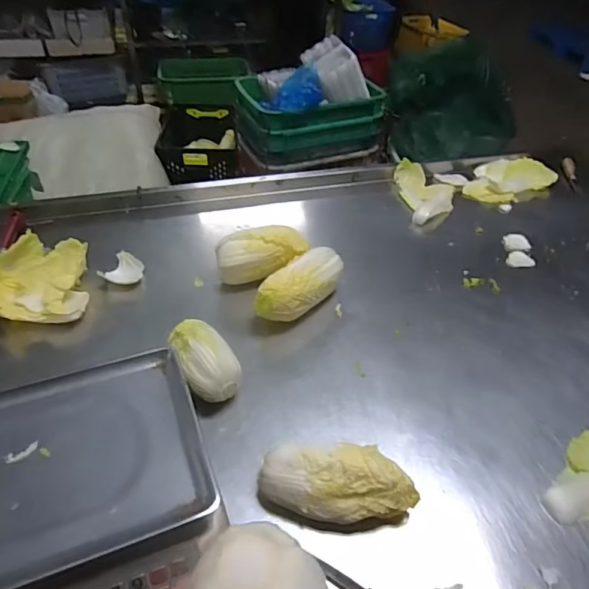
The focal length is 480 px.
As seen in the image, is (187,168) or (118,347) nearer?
(118,347)

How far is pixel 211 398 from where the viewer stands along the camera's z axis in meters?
0.69

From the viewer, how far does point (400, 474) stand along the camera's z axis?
579 mm

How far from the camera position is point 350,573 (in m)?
0.57

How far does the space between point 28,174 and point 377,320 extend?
1.30 metres

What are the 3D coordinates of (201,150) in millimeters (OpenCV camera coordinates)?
(-501, -775, 2560)

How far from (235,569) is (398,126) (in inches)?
94.13

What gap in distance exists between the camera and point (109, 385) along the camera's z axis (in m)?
0.62

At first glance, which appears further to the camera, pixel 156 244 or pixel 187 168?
pixel 187 168

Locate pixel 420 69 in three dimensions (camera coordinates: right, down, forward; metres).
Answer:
(0.618, -1.098, 2.311)

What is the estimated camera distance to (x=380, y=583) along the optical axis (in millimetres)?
563

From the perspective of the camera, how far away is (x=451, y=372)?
2.564 feet

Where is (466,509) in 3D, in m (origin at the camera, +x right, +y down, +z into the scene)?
(0.223, 0.278, 0.619)

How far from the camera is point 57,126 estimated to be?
2.19 metres

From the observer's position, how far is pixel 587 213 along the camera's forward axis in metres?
1.12

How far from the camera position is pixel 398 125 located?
2.36 metres

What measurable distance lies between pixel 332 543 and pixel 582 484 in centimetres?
35.2

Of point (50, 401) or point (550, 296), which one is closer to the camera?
point (50, 401)

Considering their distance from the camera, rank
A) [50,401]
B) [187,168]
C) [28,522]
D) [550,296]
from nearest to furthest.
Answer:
[28,522] < [50,401] < [550,296] < [187,168]

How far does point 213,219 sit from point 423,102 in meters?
1.67

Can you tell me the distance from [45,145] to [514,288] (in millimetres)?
1989

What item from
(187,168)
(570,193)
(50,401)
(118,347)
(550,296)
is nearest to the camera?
(50,401)

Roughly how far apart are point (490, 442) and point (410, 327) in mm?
232
